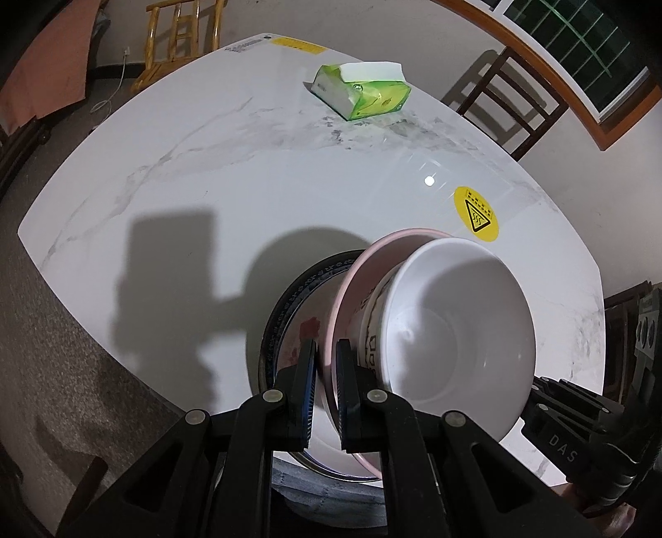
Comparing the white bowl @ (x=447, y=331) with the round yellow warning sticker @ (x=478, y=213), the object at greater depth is the round yellow warning sticker.
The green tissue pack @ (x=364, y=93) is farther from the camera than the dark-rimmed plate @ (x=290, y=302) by 105 mm.
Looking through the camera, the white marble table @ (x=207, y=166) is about 242 mm away.
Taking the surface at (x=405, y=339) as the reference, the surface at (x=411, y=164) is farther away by 171 mm.
